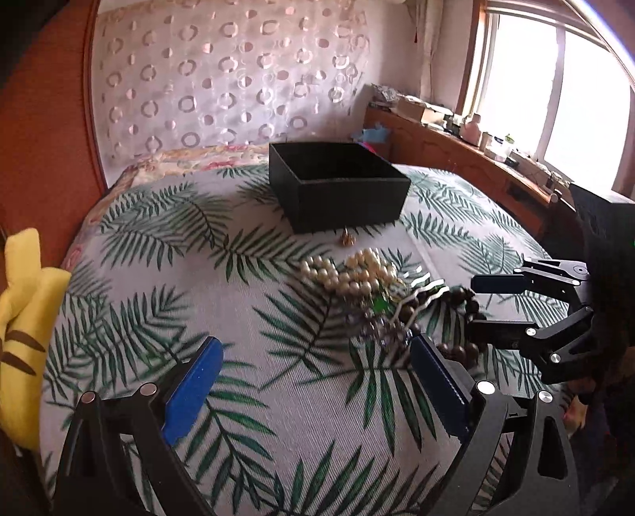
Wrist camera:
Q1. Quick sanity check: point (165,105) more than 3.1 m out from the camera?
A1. nope

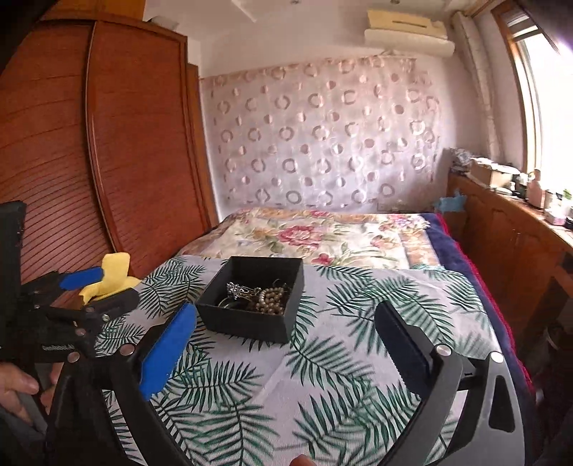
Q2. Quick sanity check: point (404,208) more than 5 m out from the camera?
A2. nope

